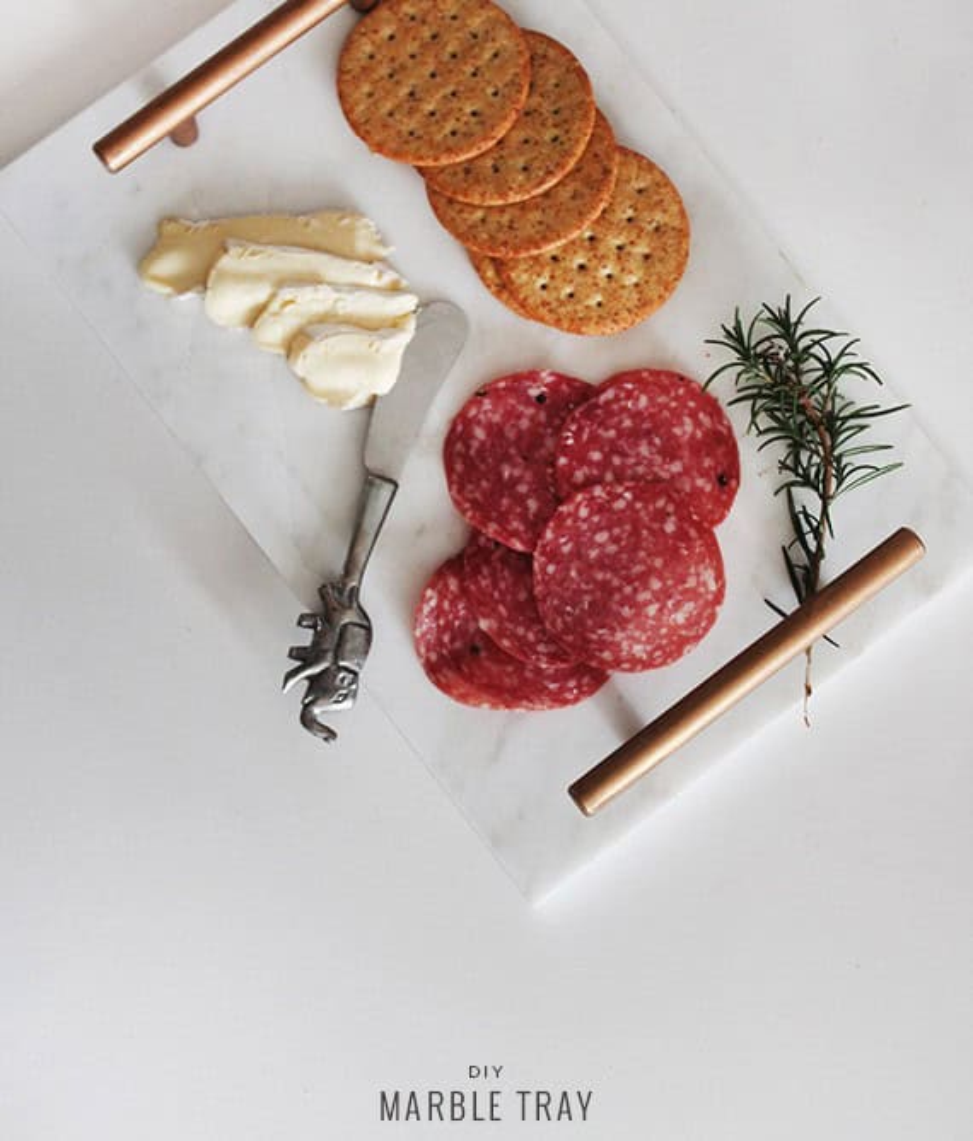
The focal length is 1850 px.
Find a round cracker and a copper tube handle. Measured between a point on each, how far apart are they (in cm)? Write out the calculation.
Round cracker: at (610, 258), depth ≈ 56.8 cm
Copper tube handle: at (746, 672), depth ≈ 52.1 cm
Gap across the image ≈ 12.9 cm
Depth gap = 56.8 − 52.1 = 4.7 cm
Distance = √(gap across the image² + depth gap²) = √(12.9² + 4.7²) = 13.7 cm
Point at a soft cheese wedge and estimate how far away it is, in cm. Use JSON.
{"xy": [267, 229], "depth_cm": 57.3}
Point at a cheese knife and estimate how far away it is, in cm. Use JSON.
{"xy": [376, 499], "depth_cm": 57.0}
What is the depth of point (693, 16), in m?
0.591
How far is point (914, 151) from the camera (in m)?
0.588
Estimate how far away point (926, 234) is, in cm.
58.7
